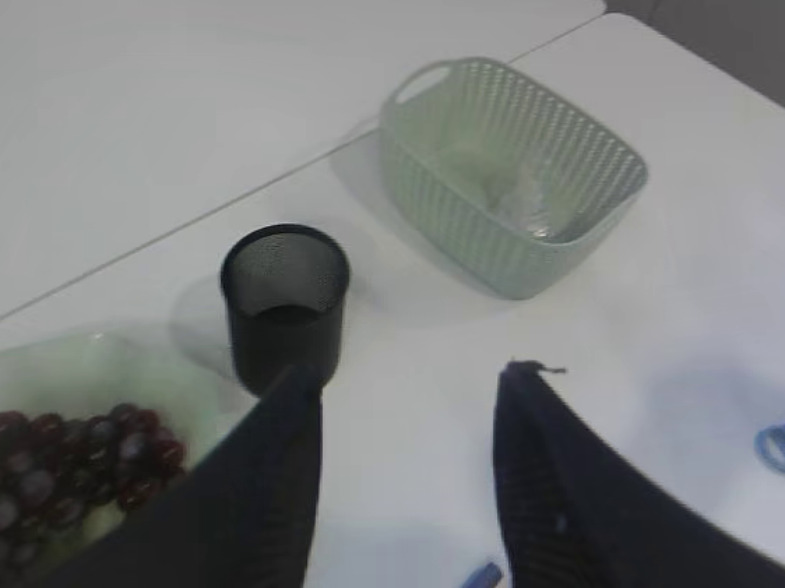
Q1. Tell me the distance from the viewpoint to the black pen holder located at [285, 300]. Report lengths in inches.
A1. 20.8 inches

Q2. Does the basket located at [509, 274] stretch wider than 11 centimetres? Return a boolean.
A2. True

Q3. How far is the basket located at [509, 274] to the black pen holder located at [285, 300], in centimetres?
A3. 17.6 centimetres

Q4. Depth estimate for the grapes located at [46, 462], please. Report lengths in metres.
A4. 0.375 metres

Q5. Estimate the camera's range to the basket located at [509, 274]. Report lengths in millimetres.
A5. 542 millimetres

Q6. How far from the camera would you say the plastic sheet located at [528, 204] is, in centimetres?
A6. 61.8 centimetres

